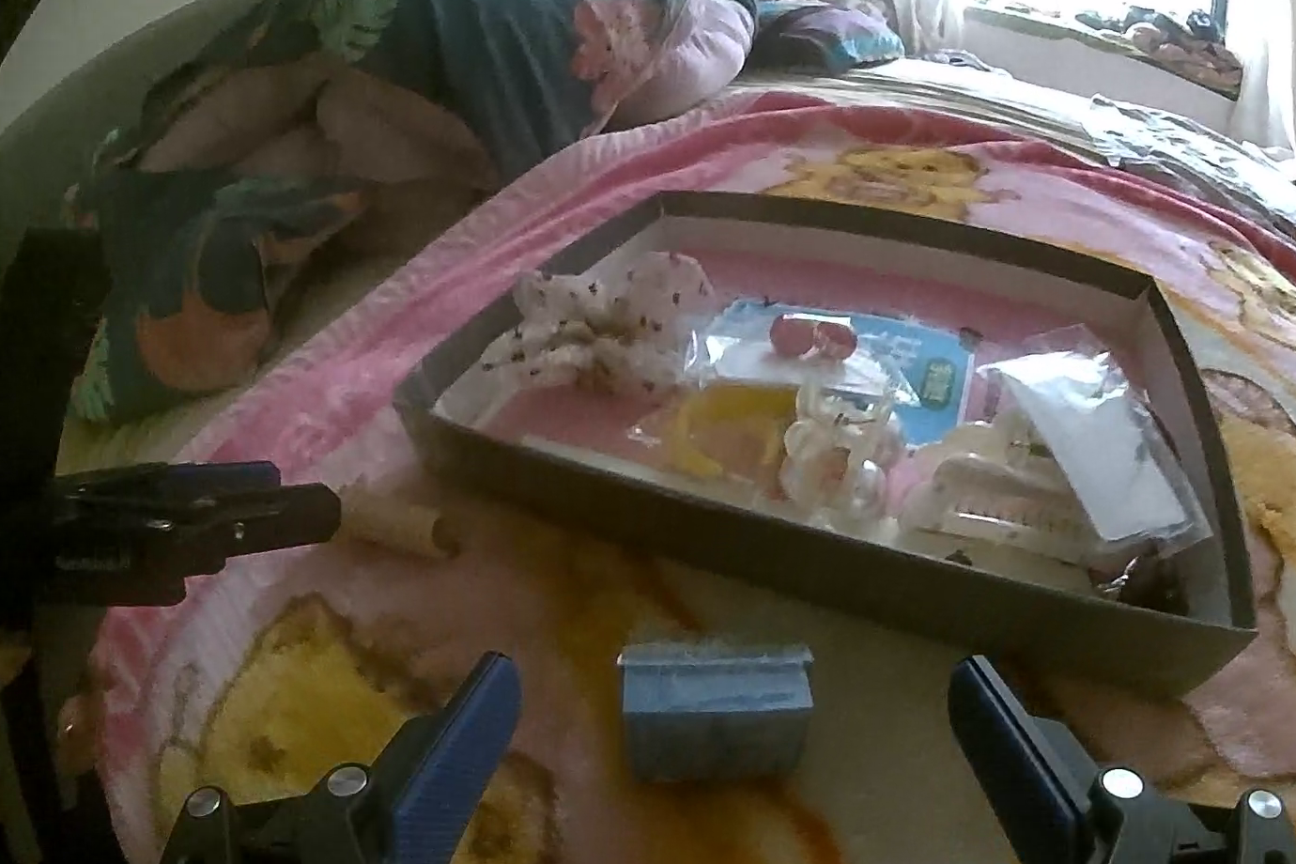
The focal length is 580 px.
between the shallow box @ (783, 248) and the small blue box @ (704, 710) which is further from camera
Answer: It would be the shallow box.
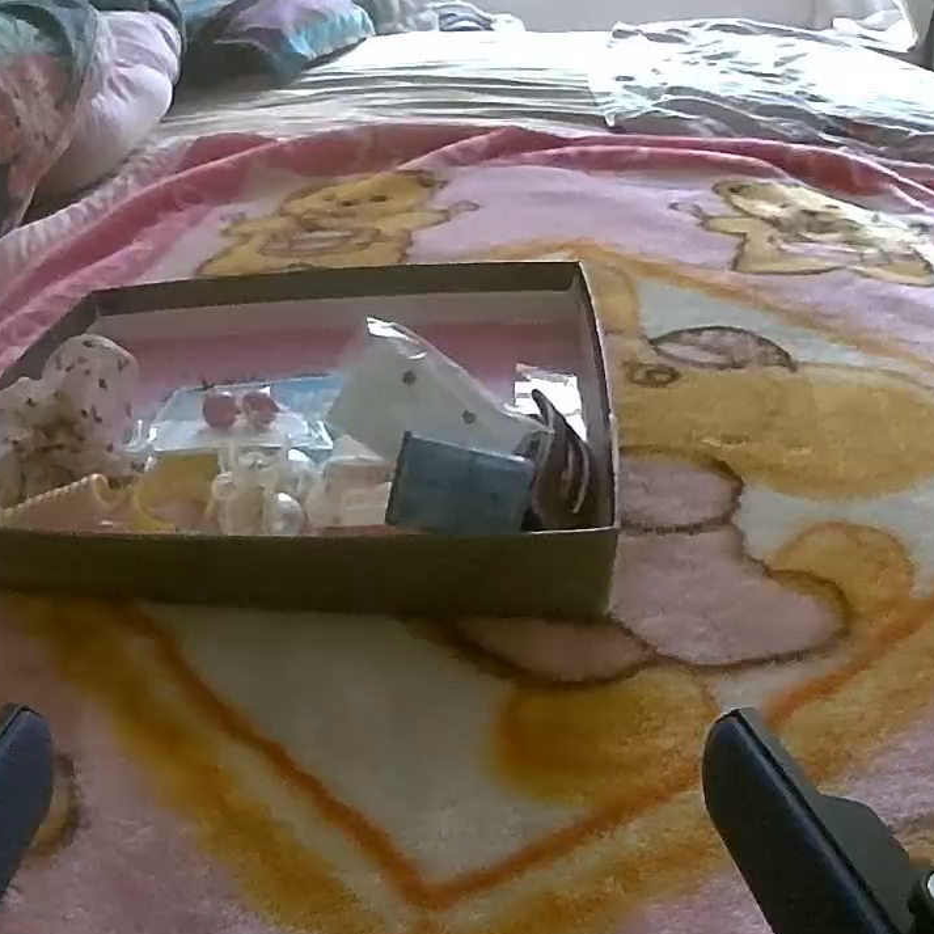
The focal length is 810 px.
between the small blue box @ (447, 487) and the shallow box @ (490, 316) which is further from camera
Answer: It would be the shallow box.
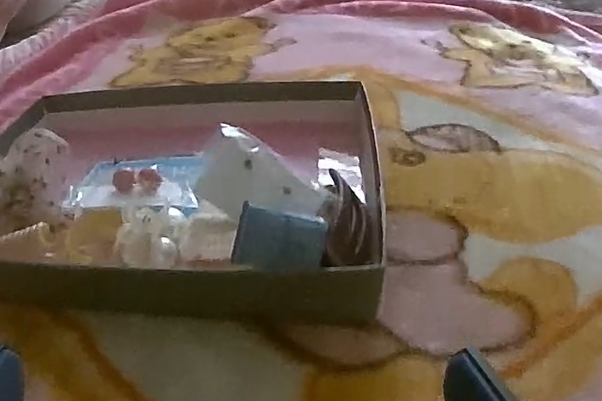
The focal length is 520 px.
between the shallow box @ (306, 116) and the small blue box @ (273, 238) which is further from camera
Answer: It would be the shallow box.
